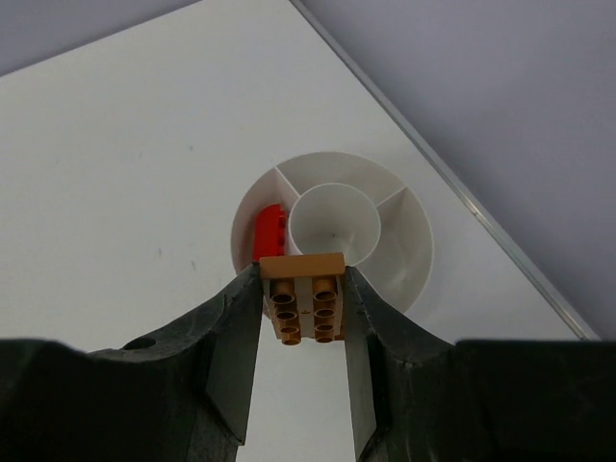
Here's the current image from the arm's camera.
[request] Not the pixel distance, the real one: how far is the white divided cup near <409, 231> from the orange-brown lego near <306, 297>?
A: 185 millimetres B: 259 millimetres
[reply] A
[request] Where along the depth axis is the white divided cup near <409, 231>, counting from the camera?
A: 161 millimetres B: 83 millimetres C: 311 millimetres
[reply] C
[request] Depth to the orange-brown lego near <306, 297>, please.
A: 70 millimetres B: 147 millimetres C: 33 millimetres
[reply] B
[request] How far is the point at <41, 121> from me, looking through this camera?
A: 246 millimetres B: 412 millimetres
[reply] B
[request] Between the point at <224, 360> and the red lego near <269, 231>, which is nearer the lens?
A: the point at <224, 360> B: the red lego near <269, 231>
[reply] A
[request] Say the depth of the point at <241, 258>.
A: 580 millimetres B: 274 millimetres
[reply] B
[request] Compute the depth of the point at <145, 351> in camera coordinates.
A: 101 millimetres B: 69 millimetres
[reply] B
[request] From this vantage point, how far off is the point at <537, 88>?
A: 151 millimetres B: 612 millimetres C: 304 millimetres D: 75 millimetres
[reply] C
